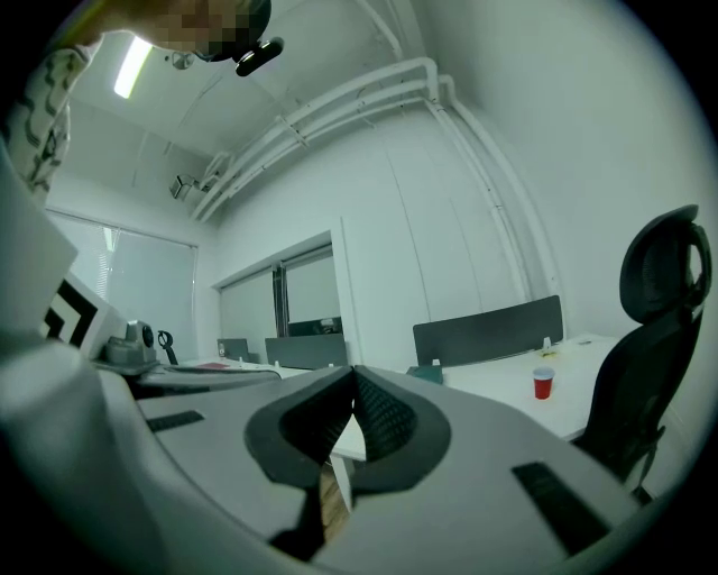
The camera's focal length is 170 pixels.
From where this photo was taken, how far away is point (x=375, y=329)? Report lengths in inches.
Approximately 41.4 in
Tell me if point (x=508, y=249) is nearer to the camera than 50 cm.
No
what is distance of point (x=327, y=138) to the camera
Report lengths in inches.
Approximately 57.5 in
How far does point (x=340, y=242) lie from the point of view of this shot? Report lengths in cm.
Approximately 121.0 cm
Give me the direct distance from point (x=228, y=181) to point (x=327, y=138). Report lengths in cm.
Approximately 140.3 cm
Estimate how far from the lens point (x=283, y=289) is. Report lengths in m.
Approximately 1.626 m
